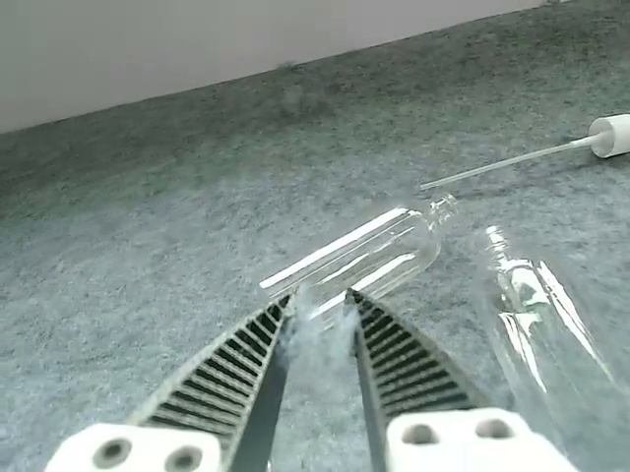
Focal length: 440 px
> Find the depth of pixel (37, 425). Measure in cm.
23.0 centimeters.
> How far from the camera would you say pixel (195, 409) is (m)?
0.088 meters.
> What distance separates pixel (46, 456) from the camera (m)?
0.217 meters.
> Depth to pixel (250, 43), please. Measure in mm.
423 millimeters.
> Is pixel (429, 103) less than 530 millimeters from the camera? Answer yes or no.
Yes.
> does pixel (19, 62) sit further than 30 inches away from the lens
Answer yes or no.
No.
